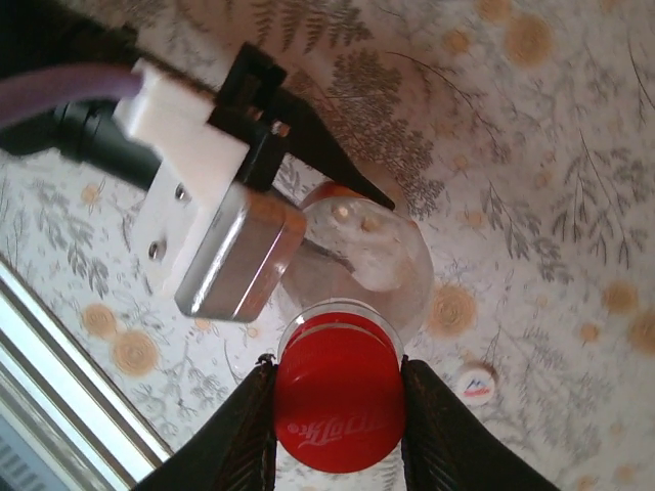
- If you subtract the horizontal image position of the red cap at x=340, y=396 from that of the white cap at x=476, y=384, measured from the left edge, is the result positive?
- Yes.
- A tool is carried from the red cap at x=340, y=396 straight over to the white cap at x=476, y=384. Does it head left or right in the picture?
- Right.
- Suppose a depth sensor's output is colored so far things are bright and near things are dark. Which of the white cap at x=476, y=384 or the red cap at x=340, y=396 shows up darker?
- The red cap.
